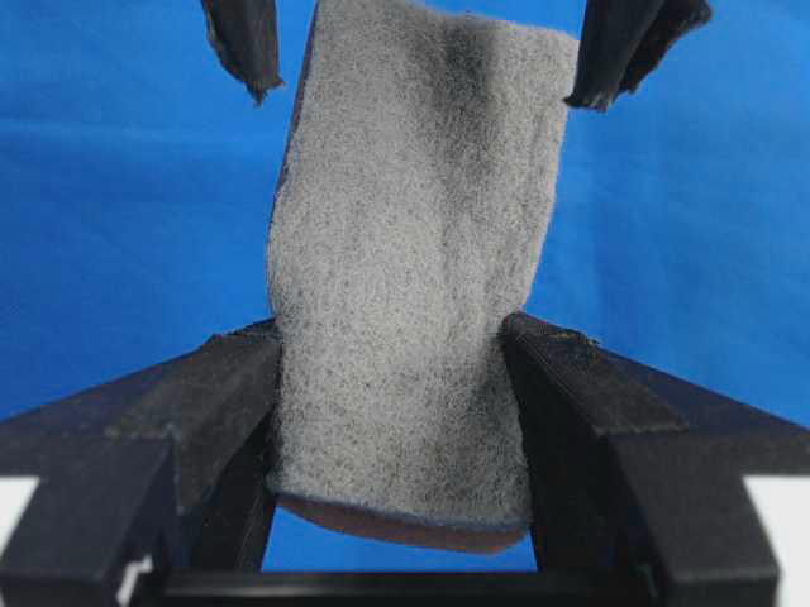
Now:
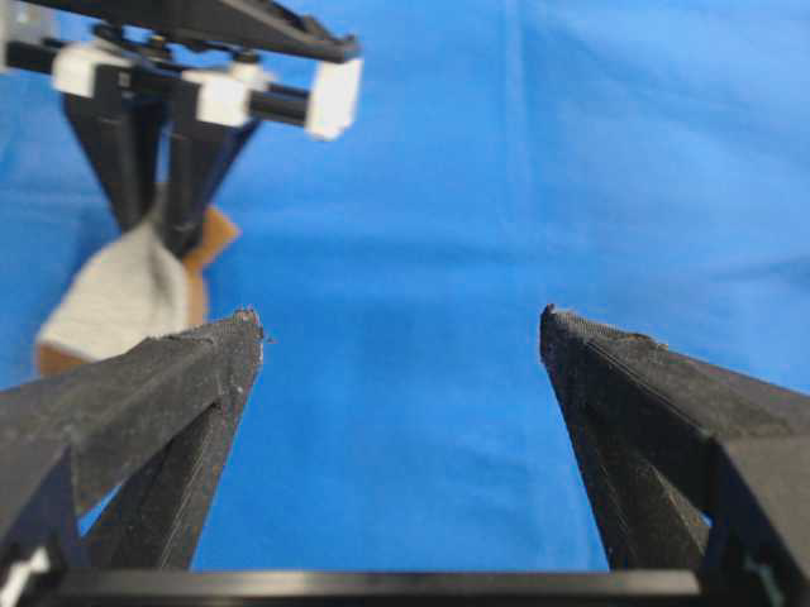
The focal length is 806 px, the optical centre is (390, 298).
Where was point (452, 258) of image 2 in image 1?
hidden
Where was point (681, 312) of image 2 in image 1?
[771, 293]
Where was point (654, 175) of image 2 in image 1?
[752, 94]
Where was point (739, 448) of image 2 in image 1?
on the gripper
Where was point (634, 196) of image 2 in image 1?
[724, 126]
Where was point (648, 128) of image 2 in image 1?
[749, 24]
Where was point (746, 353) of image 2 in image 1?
out of view
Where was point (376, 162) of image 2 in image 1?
hidden
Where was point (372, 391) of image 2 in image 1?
hidden
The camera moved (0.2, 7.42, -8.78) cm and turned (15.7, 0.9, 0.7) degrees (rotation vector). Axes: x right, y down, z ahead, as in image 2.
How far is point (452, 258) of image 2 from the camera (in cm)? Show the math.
Same point in image 1: hidden, so can't triangulate
Estimated depth ~ 40.1 cm
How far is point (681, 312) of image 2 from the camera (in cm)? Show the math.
Same point in image 1: (771, 293)
Lens distortion: small
With the camera's turn undone = (771, 293) rotated by (-15.7, -0.9, -0.7) degrees = (770, 514)
Disparity in y = 514 - 312 = 202 px
Pixels from centre = 514 - 298 = 216 px
Depth = (focal length * move down - pixels from centre * move ahead) / disparity = (806 * 7.42 - 216 * (-8.78)) / 202 = (5980.52 - (-1896.48)) / 202 = 7877 / 202 = 39.0 cm
